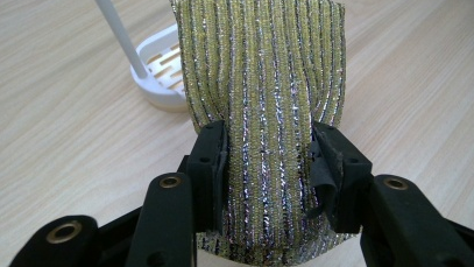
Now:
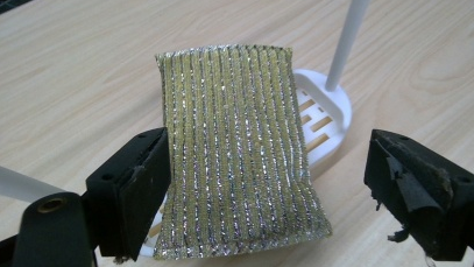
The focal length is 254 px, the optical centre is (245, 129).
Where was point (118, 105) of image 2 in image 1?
[124, 20]
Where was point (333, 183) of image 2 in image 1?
hidden
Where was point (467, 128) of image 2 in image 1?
[387, 25]
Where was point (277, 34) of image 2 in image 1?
out of view
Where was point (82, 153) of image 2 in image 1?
[99, 54]
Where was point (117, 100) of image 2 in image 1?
[122, 17]
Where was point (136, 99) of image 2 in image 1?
[139, 16]
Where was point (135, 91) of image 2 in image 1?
[137, 10]
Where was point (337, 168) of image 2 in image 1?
hidden
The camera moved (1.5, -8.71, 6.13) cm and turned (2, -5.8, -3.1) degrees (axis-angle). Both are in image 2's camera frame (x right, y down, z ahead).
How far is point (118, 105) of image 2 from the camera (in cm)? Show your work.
Same point in image 1: (124, 20)
Lens distortion: small
With the camera's turn undone = (124, 20) rotated by (-2, 5.8, 3.1) degrees = (161, 29)
Shift in y = 29 - 105 = -76 px
Pixels from centre = 29 - 129 = -100 px
Depth = (focal length × move down - pixels from centre × move ahead) / shift = (254 × (-8.71) - (-100) × 6.13) / (-76) = (-2212.34 - (-613)) / (-76) = -1599.34 / (-76) = 21.0 cm
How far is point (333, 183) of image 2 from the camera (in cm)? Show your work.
Same point in image 1: hidden, so can't triangulate
Estimated depth ≈ 16.8 cm
